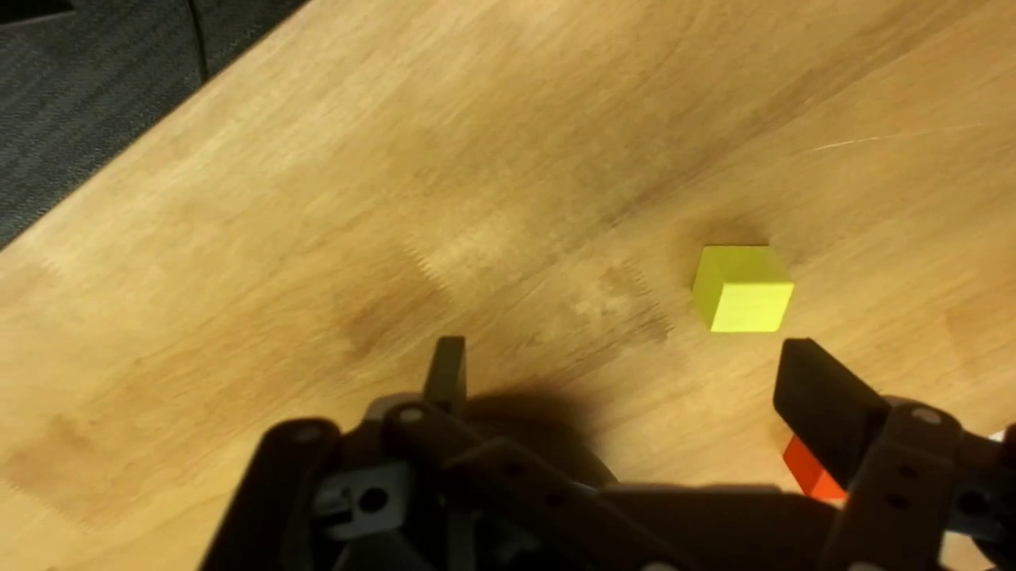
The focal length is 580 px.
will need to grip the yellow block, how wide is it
4.5 cm
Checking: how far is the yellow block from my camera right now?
26.8 cm
